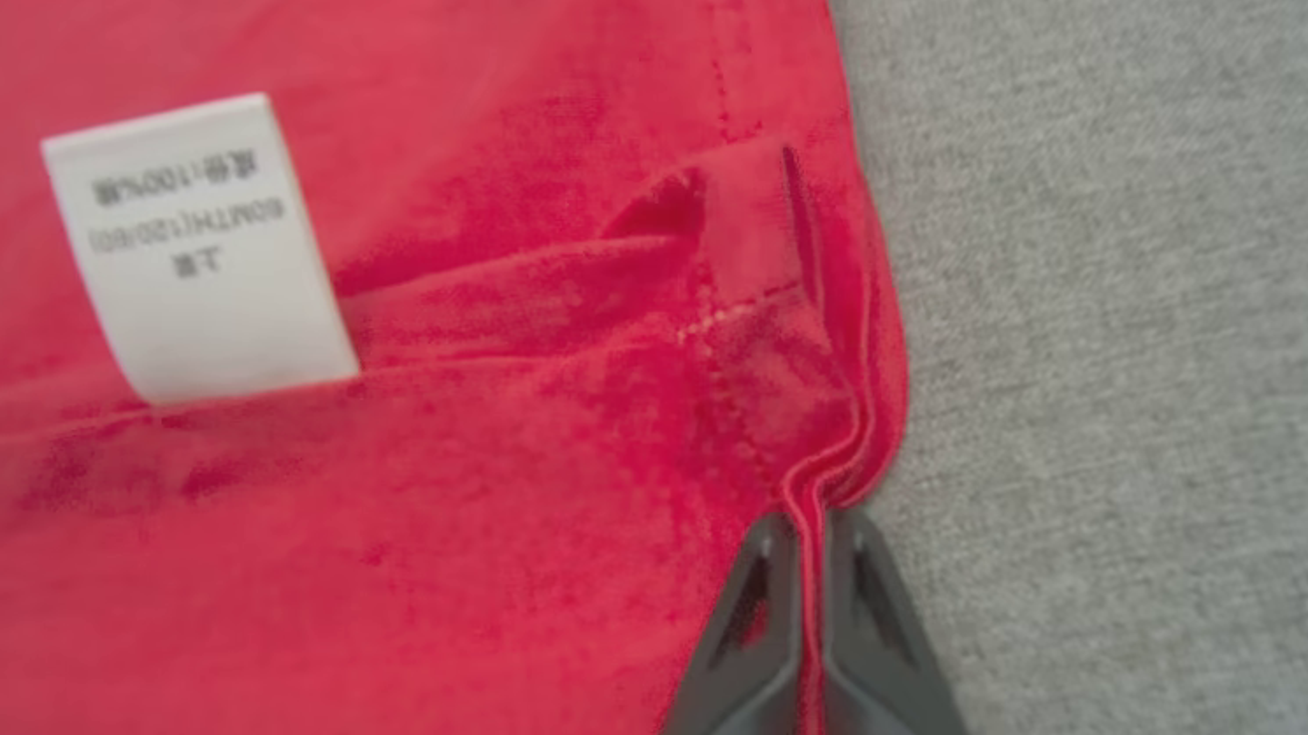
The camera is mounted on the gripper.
**Would the white care label make it through a 1.2cm-wide passage?**
nope

